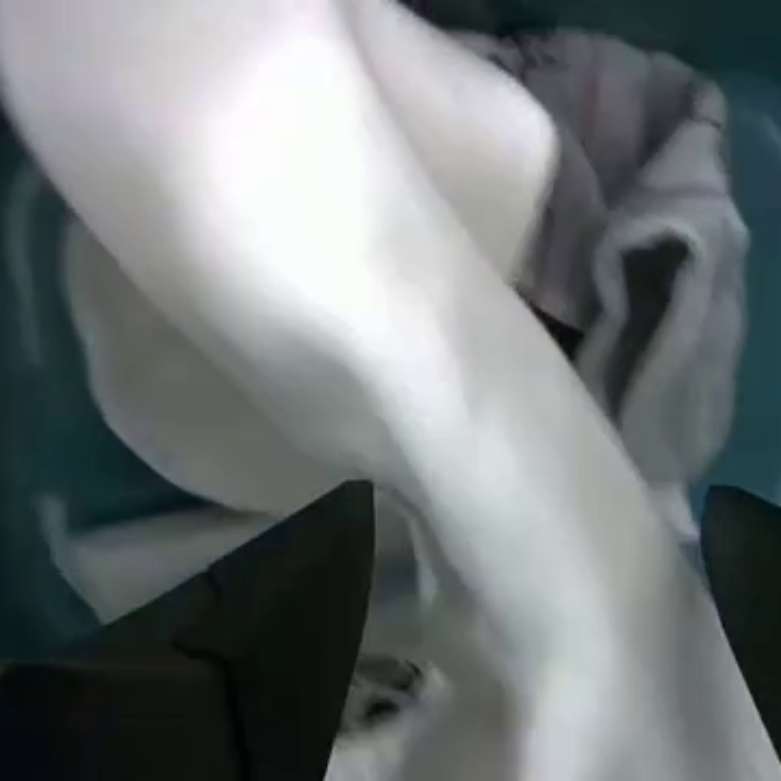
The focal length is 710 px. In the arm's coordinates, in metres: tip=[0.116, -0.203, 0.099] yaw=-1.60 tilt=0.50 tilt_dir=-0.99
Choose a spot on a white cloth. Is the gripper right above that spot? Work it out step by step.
White cloth: at (426, 369)
Spot straight below the gripper: (536, 519)
Error right in the picture ≈ -0.018 m
Error up in the picture ≈ 0.023 m
Picture right, in the arm's axes = (cos(yaw), sin(yaw)) = (cos(-1.60), sin(-1.60)) = (-0.029, -1.000)
Picture up, in the arm's axes = (-sin(yaw), cos(yaw)) = (1.000, -0.029)
Move = error right · picture right + error up · picture up = -0.018 · (-0.029, -1.000) + 0.023 · (1.000, -0.029) = (0.024, 0.017) m
New position = tip + move = (0.116, -0.203) + (0.024, 0.017) = (0.140, -0.186) m
Length of the move = √(0.024² + 0.017²) = 0.029 m
Lined up (within 0.02 m)? 0.029 ≥ 0.02, so no
